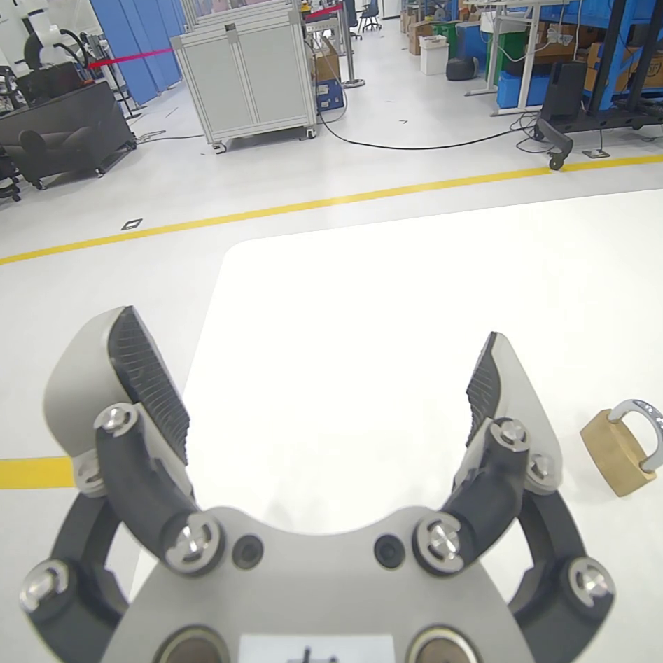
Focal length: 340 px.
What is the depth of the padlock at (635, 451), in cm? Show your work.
Physical size ~ 4.7 cm
Endpoints: (610, 409), (653, 479)
Size in pixels = sqrt((653 - 610)**2 + (479 - 409)**2) = 82 px
Depth = focal length * physical size / size in pixels = 340 * 4.7 / 82 = 19.5 cm
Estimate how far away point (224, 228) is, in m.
1.935
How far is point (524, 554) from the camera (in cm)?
18.3
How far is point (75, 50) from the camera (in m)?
2.946
